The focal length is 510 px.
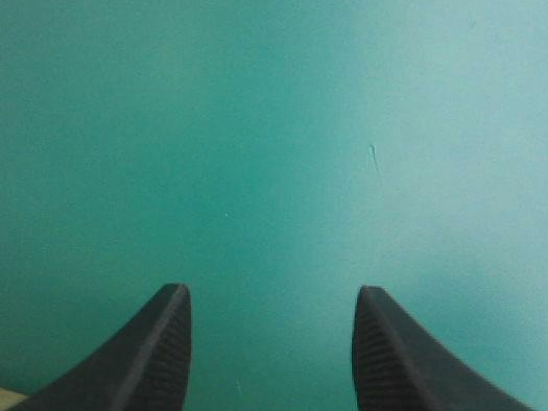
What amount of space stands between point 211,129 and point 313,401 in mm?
174

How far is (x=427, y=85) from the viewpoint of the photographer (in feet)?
0.961

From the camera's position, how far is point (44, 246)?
35.8 cm

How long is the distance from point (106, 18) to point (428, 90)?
23.8 centimetres

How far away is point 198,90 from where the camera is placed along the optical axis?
13.45 inches

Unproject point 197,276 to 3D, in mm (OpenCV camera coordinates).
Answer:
(-47, 44, 319)

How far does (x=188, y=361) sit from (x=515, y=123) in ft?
0.747

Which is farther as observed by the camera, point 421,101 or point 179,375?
point 421,101

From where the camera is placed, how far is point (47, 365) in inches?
13.39

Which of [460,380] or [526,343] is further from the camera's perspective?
[526,343]

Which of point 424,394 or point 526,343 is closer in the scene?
point 424,394

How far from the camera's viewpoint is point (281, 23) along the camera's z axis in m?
0.329

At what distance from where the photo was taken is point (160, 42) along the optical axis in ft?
1.173

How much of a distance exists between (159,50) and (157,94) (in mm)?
32

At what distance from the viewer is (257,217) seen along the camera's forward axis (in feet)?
1.028

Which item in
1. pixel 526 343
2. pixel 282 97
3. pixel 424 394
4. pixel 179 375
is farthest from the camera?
pixel 282 97

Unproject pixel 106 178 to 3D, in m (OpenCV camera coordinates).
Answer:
(-0.115, -0.018, 0.353)

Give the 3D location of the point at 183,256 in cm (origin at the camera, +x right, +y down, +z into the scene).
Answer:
(-5.7, 3.2, 32.5)

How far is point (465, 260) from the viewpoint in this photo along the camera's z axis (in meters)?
0.271

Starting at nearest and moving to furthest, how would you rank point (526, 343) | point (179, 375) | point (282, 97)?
point (179, 375) → point (526, 343) → point (282, 97)

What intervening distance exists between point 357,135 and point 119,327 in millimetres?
191

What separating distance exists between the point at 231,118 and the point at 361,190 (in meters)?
0.098

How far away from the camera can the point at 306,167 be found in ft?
1.012
